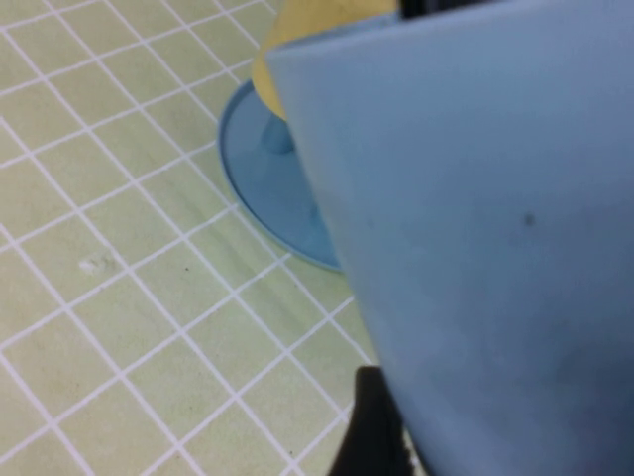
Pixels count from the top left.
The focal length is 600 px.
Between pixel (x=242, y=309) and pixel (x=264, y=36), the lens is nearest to pixel (x=242, y=309).
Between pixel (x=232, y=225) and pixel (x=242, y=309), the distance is 6 cm.
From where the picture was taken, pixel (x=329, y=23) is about 32 cm away.
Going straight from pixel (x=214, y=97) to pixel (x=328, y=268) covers 16 cm.
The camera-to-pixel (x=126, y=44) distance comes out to 45 cm.
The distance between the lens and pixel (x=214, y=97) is 45 cm.
